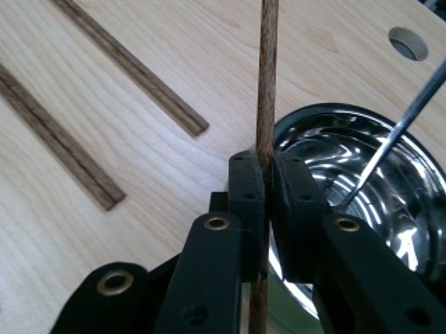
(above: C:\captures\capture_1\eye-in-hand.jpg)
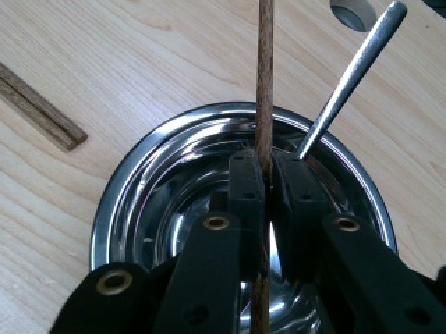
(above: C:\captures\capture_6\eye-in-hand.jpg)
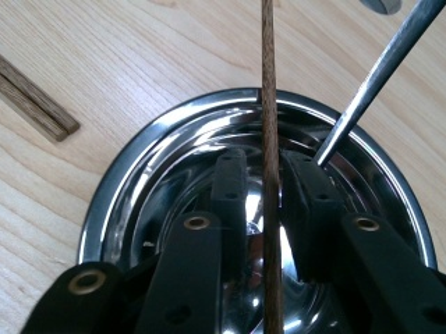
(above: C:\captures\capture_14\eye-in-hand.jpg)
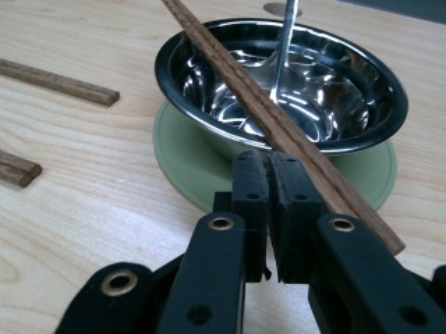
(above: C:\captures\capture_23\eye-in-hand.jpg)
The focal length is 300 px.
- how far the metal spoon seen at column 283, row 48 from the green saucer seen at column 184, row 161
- 0.104 meters
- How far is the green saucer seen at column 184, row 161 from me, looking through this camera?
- 0.180 meters
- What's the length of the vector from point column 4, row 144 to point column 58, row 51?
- 0.117 meters
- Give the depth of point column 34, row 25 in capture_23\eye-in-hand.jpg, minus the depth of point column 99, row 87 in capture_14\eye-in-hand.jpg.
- 0.121 meters
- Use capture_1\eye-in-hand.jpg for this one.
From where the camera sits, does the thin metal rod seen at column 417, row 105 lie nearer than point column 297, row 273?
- no
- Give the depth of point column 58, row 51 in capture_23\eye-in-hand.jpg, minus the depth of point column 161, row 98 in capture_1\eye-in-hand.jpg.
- 0.039 meters
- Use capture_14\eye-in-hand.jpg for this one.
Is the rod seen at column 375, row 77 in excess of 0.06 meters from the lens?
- yes
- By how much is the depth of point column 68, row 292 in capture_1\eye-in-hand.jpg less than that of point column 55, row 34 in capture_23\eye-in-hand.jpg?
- 0.115 meters
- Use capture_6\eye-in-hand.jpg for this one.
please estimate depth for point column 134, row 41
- 0.214 meters
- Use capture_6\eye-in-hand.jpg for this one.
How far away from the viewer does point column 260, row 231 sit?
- 0.079 meters
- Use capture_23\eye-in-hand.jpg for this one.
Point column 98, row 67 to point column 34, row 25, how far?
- 0.101 meters
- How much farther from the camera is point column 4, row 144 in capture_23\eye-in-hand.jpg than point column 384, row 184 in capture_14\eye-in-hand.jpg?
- 0.053 meters
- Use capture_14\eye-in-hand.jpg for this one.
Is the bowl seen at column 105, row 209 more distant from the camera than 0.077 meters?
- yes
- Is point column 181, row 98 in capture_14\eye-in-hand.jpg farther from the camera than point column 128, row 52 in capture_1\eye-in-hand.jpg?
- no
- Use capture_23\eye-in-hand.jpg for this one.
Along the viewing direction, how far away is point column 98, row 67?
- 0.250 meters
